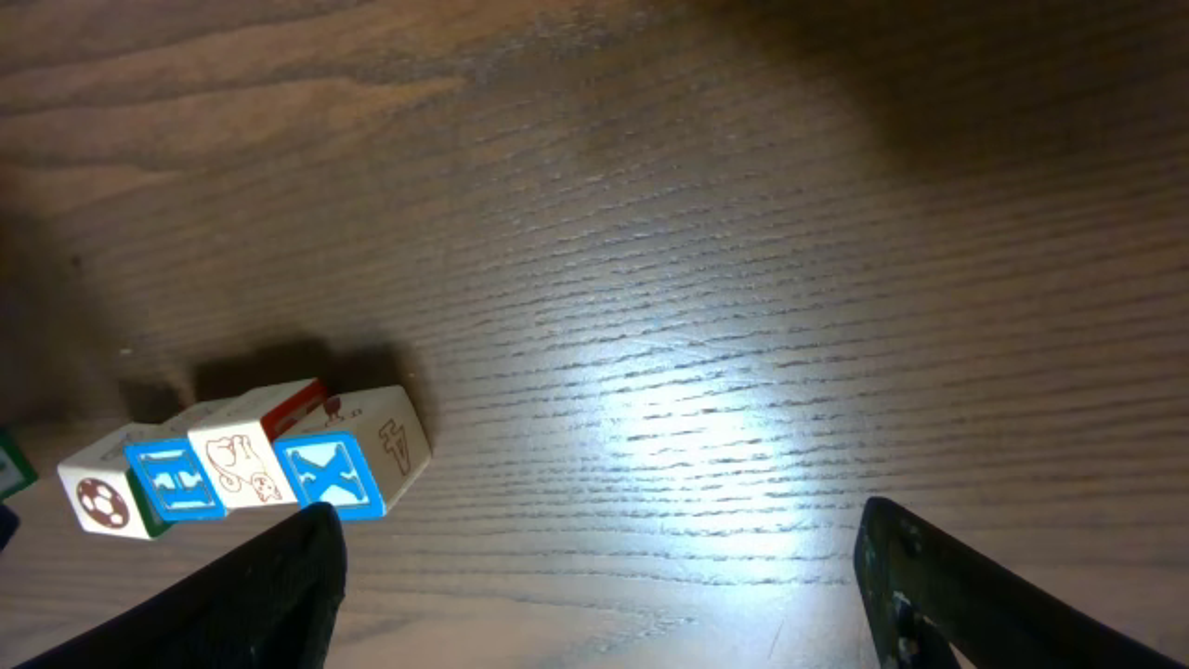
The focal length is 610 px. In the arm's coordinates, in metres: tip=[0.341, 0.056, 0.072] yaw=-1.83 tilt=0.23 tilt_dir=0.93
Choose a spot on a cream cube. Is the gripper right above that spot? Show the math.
Cream cube: at (233, 435)
Spot straight below the gripper: (653, 359)
Gap right in the picture ≈ -0.122 m
Gap up in the picture ≈ -0.025 m
Picture right, in the arm's axes = (cos(yaw), sin(yaw)) = (cos(-1.83), sin(-1.83)) = (-0.256, -0.967)
Picture up, in the arm's axes = (-sin(yaw), cos(yaw)) = (0.967, -0.256)
Move = gap right · picture right + gap up · picture up = -0.122 · (-0.256, -0.967) + (-0.025) · (0.967, -0.256) = (0.007, 0.124) m
Goal = tip + move = (0.341, 0.056) + (0.007, 0.124) = (0.348, 0.180) m
Length of the move = √(0.007² + 0.124²) = 0.124 m
Lined up (within 0.02 m)? 0.124 ≥ 0.02, so no
